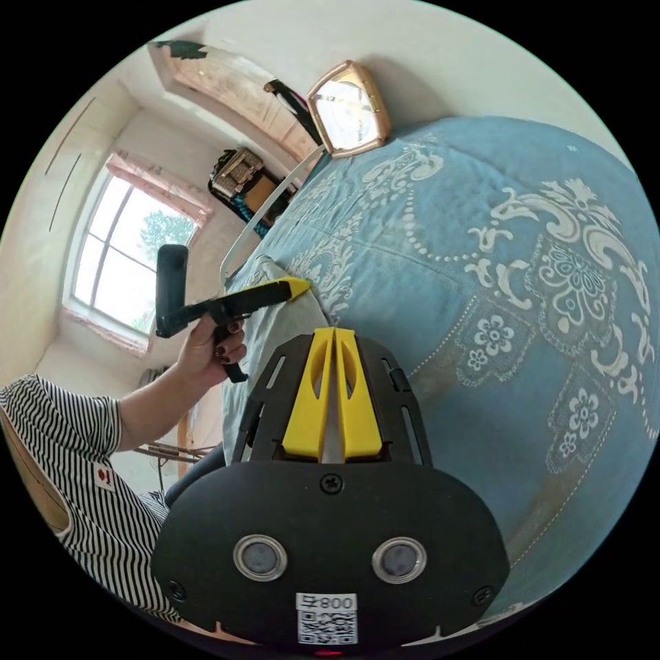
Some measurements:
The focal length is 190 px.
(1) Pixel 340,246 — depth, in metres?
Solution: 0.369
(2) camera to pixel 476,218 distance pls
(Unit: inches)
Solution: 7.4
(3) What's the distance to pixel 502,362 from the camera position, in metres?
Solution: 0.132
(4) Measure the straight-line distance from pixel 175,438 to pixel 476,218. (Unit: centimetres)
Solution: 434.8
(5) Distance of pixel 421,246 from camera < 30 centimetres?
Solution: yes
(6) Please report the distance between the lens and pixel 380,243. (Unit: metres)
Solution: 0.294
